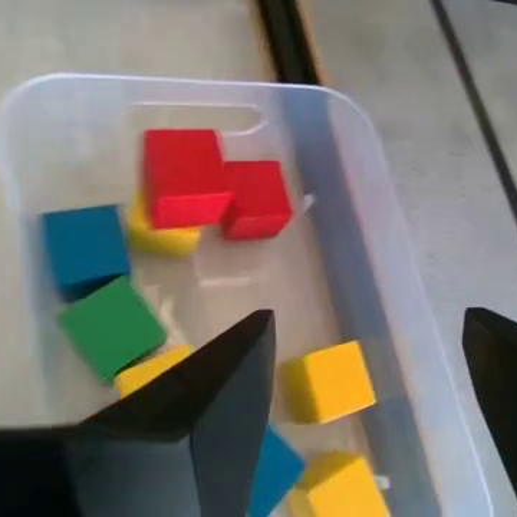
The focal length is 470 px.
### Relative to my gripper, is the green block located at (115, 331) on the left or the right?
Left.

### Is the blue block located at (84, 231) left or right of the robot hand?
Left.

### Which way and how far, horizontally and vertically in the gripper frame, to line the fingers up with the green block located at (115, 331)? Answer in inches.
3.5 inches to the left; 1.2 inches down.

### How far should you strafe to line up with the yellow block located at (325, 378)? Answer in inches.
0.4 inches to the left.

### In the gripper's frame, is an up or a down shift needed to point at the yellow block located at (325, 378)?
Down.

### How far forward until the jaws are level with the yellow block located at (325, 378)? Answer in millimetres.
Roughly 77 millimetres.

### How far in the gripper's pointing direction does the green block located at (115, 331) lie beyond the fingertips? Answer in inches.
Roughly 2.3 inches.

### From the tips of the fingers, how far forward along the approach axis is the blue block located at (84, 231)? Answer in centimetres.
Roughly 8.0 centimetres.

